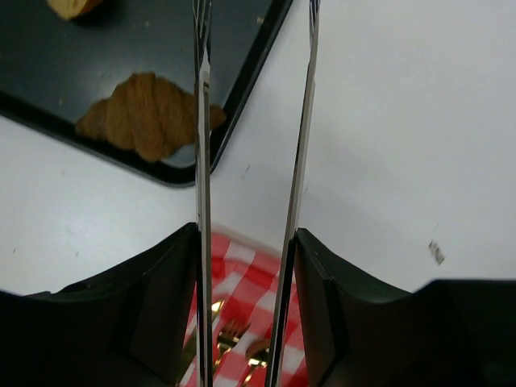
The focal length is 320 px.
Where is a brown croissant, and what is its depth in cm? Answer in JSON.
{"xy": [147, 116], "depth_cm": 24.2}
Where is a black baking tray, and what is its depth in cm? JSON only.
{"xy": [60, 64], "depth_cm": 27.1}
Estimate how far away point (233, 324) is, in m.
0.34
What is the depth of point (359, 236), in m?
0.34
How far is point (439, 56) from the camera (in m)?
0.31
